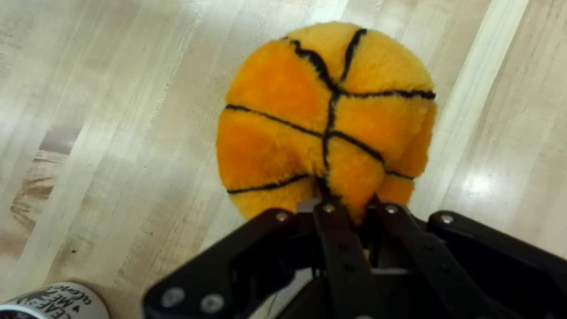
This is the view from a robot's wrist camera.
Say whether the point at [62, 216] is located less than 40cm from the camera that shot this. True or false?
True
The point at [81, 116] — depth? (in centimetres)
It's about 27.0cm away.
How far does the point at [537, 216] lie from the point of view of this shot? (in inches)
9.7in or so.
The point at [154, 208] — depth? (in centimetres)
It's 26.3cm away.
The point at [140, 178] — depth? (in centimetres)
The depth is 26.5cm.
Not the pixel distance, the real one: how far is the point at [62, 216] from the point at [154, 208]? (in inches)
That's roughly 3.0in.
